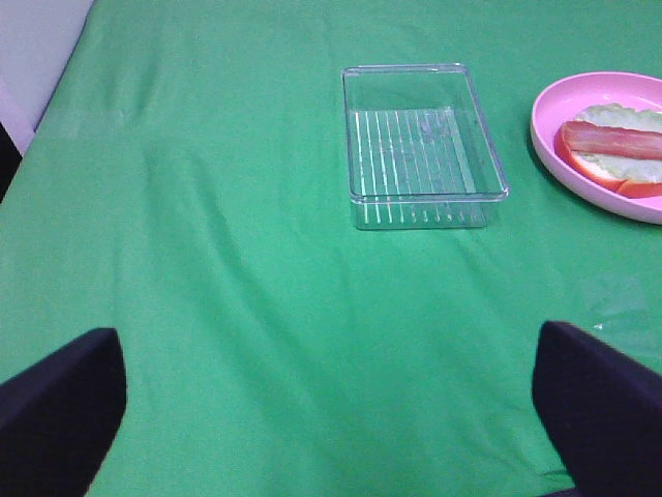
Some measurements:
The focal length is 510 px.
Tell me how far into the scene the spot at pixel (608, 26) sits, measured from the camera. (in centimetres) 68.5
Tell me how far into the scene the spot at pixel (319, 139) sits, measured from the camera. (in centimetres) 54.2
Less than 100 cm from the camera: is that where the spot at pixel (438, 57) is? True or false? true
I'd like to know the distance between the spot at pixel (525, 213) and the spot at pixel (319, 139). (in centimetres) 22.0
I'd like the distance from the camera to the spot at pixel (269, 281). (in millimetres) 427
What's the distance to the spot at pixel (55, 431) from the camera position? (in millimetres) 92
